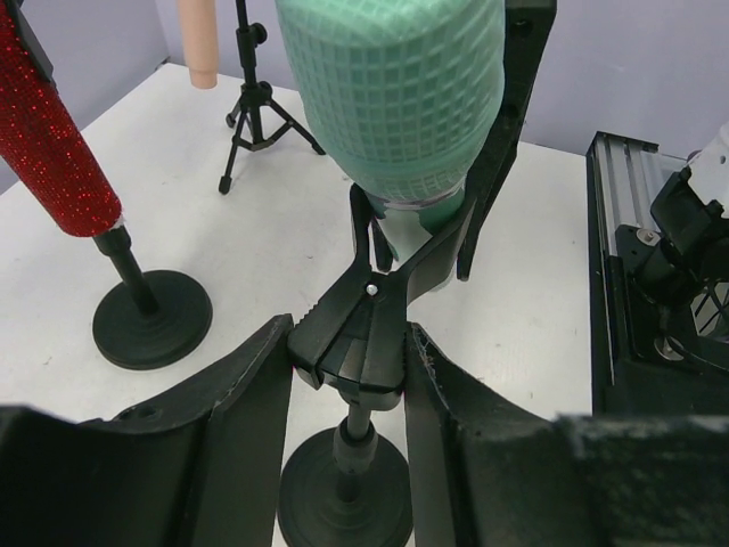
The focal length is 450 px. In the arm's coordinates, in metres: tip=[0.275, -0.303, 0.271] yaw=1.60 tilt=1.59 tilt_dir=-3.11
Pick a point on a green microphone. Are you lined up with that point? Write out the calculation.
Green microphone: at (399, 76)
Spot straight below the gripper: (347, 330)
Error right in the picture ≈ 0.008 m
Error up in the picture ≈ 0.010 m
Picture right, in the arm's axes = (cos(yaw), sin(yaw)) = (cos(1.60), sin(1.60)) = (-0.029, 1.000)
Picture up, in the arm's axes = (-sin(yaw), cos(yaw)) = (-1.000, -0.029)
Move = error right × picture right + error up × picture up = 0.008 × (-0.029, 1.000) + 0.010 × (-1.000, -0.029) = (-0.010, 0.008) m
New position = tip + move = (0.275, -0.303) + (-0.010, 0.008) = (0.265, -0.295) m
Length of the move = √((-0.010)² + 0.008²) = 0.013 m
Lined up (within 0.02 m)? 0.013 < 0.02, so yes
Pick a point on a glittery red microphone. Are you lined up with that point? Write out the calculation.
Glittery red microphone: at (153, 318)
Spot straight below the gripper: (347, 330)
Error right in the picture ≈ -0.183 m
Error up in the picture ≈ 0.157 m
Picture right, in the arm's axes = (cos(yaw), sin(yaw)) = (cos(1.60), sin(1.60)) = (-0.029, 1.000)
Picture up, in the arm's axes = (-sin(yaw), cos(yaw)) = (-1.000, -0.029)
Move = error right × picture right + error up × picture up = -0.183 × (-0.029, 1.000) + 0.157 × (-1.000, -0.029) = (-0.152, -0.188) m
New position = tip + move = (0.275, -0.303) + (-0.152, -0.188) = (0.123, -0.491) m
Length of the move = √((-0.152)² + (-0.188)²) = 0.242 m
Lined up (within 0.02 m)? 0.242 ≥ 0.02, so no
